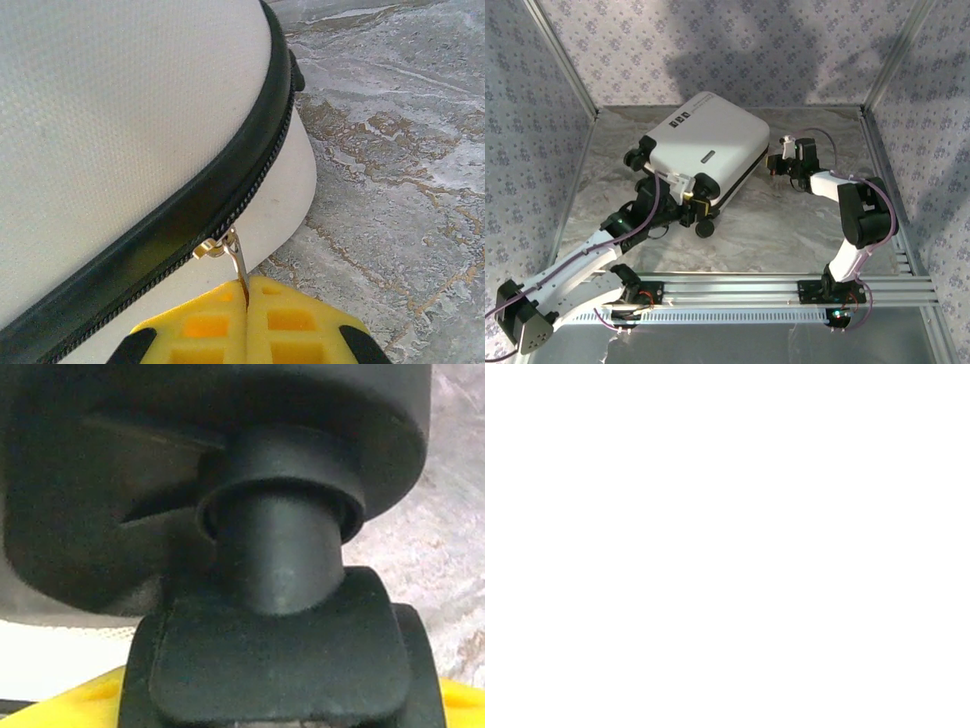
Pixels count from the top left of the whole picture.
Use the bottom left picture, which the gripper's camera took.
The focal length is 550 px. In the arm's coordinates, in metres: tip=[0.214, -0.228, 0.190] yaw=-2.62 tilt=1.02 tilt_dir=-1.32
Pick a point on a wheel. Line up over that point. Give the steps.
Wheel: at (413, 723)
Where the gripper would land: (278, 704)
Error right in the image ≈ 0.004 m
Error up in the image ≈ -0.007 m
Image right, in the arm's axes = (cos(yaw), sin(yaw)) = (cos(-2.62), sin(-2.62)) = (-0.867, -0.498)
Image up, in the arm's axes = (-sin(yaw), cos(yaw)) = (0.498, -0.867)
Move = error right × image right + error up × image up = 0.004 × (-0.867, -0.498) + (-0.007) × (0.498, -0.867) = (-0.007, 0.004) m
Goal = tip + move = (0.214, -0.228) + (-0.007, 0.004) = (0.207, -0.224) m
Distance to move = √((-0.007)² + 0.004²) = 0.008 m
Already lined up (within 0.02 m)? 0.008 < 0.02, so yes
